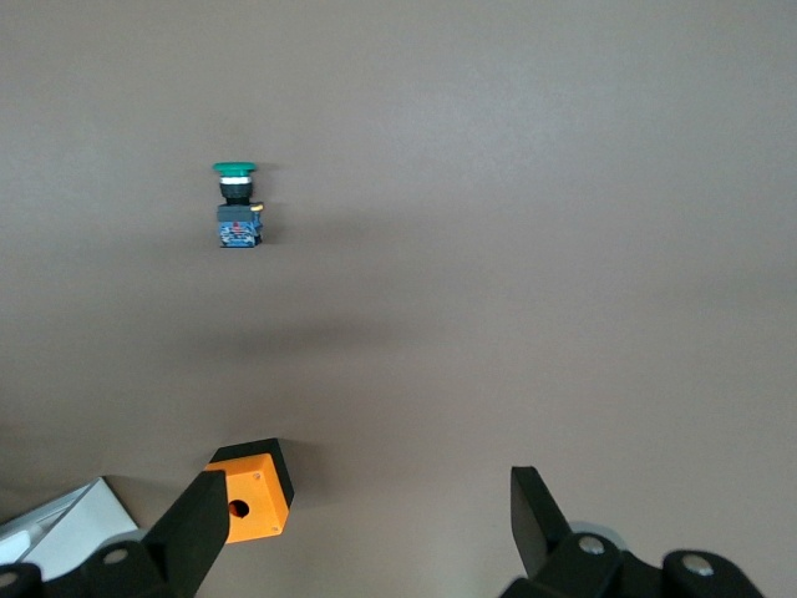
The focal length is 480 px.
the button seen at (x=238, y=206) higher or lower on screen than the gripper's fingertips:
Higher.
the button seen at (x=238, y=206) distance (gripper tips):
35.3 cm.
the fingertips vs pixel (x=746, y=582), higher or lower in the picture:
Higher.
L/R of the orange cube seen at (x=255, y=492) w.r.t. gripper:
Left.
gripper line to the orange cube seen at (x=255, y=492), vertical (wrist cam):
17.2 cm down.
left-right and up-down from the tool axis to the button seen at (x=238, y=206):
13.9 cm left; 11.4 cm up.
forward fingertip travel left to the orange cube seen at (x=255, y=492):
30.8 cm.
